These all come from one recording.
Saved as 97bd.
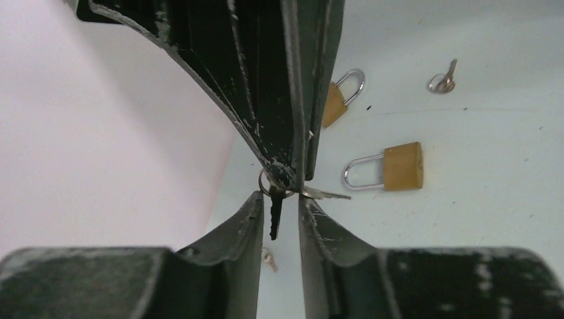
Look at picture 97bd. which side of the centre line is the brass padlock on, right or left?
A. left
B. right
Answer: B. right
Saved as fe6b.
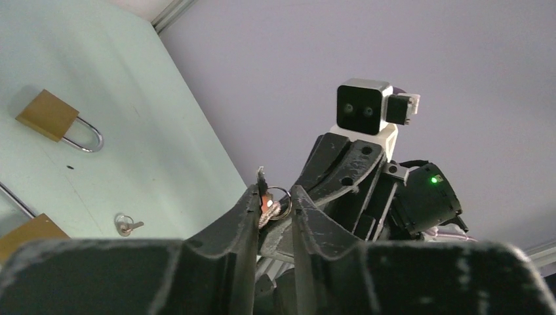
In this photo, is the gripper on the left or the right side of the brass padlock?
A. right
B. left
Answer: A. right
